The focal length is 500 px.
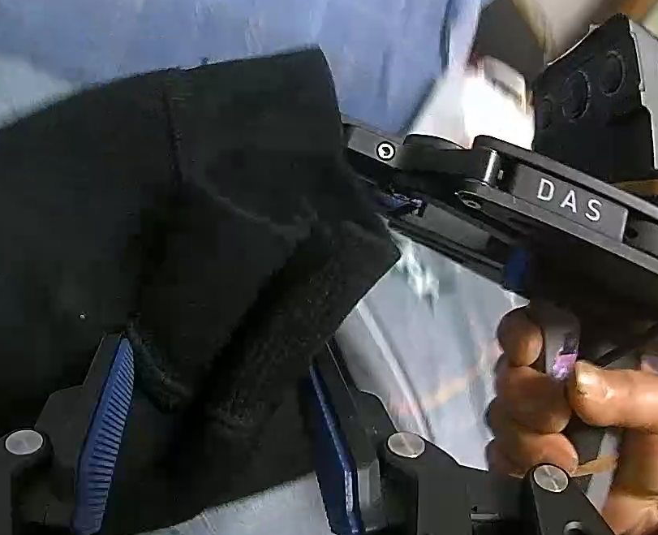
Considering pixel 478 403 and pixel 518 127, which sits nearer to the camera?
pixel 478 403

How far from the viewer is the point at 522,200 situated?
0.112 metres

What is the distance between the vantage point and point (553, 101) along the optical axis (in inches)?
7.71

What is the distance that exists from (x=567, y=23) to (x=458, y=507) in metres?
2.109

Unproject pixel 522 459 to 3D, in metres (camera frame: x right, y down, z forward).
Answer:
(0.075, 0.070, 0.167)

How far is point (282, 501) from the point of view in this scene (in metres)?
0.234

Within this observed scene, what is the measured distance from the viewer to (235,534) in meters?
0.204

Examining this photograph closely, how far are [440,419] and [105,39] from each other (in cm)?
43.7

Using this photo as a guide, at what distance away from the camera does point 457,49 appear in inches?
31.06

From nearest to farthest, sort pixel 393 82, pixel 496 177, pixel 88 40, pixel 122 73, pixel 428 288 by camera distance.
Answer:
pixel 496 177 → pixel 88 40 → pixel 122 73 → pixel 428 288 → pixel 393 82

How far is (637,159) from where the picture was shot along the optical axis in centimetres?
14.4

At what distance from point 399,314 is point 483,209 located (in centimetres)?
33.6

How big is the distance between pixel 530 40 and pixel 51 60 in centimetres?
121.3

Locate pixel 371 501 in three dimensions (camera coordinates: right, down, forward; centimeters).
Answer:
(0.9, 3.8, 7.7)

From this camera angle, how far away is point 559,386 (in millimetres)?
160

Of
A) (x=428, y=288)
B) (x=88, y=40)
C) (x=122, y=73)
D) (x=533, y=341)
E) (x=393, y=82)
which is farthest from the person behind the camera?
(x=393, y=82)

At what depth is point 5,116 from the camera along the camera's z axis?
275 millimetres

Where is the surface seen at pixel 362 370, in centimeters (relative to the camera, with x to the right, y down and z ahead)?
(2.6, 7.4, 35.6)

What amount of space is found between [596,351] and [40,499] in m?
0.163

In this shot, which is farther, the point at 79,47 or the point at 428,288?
the point at 428,288

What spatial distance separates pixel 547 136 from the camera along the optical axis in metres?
0.198

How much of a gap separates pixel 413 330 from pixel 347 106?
36.1cm

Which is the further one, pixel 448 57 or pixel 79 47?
pixel 448 57
